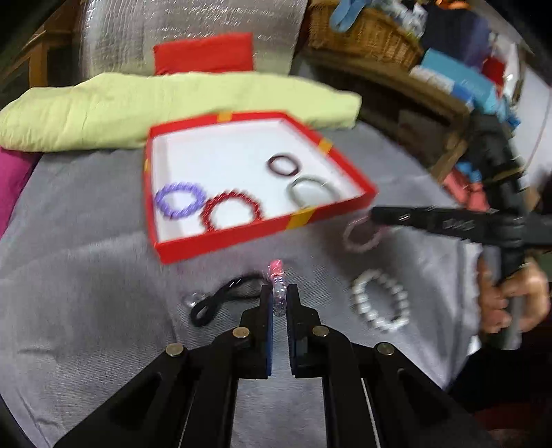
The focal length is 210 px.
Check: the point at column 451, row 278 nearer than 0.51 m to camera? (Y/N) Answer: Y
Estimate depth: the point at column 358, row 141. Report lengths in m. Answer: 0.460 m or so.
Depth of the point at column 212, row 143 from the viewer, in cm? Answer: I'd say 30.1 cm.
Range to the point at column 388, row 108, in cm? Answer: It's about 74.0 cm away.
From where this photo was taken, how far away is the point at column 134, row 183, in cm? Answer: 23.1 cm or so.
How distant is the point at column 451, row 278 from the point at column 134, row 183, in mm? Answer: Looks like 451 mm.
